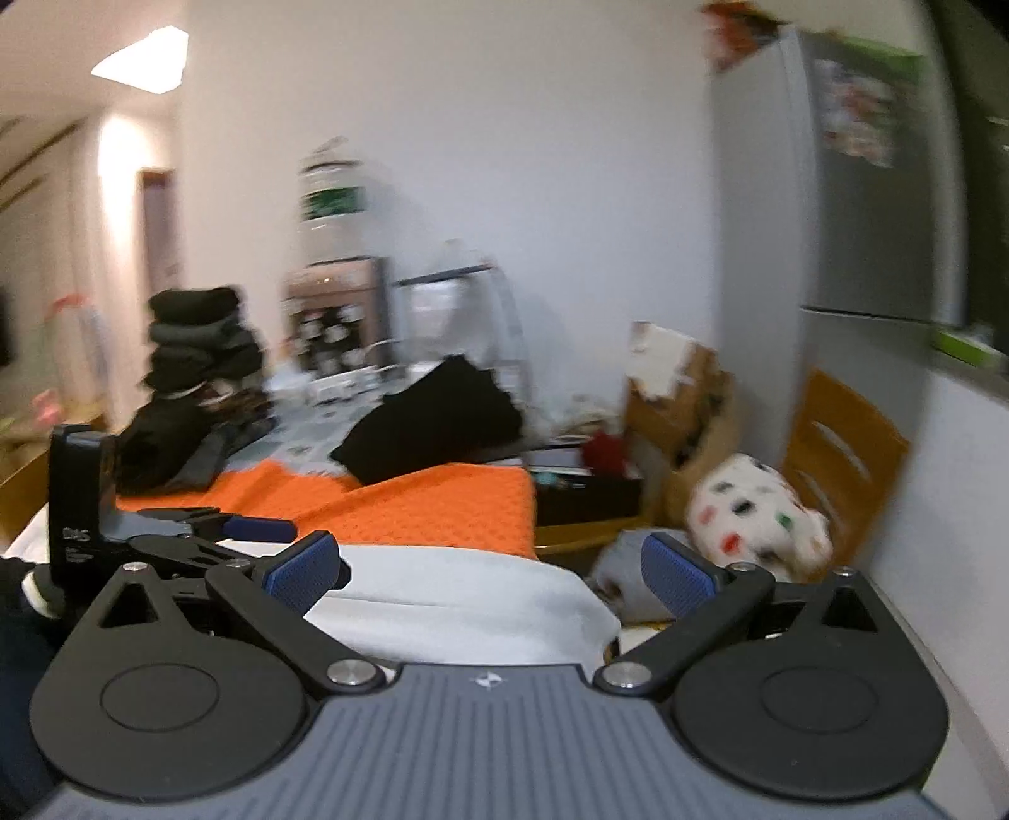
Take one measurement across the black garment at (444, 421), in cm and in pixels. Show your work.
Real size ≈ 28.5 cm
Edge pixels: (355, 477), (498, 388)
Apparent size = √((498 − 355)² + (477 − 388)²) = 168 px
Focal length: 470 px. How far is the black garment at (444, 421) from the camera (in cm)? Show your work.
Distance = focal length × real size ÷ apparent size = 470 × 28.5 ÷ 168 = 79.7 cm
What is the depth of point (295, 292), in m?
1.246
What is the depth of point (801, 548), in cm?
68.8
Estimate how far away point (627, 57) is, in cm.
112.9
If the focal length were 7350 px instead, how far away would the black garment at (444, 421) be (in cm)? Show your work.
Distance = focal length × real size ÷ apparent size = 7350 × 28.5 ÷ 168 = 1246.9 cm
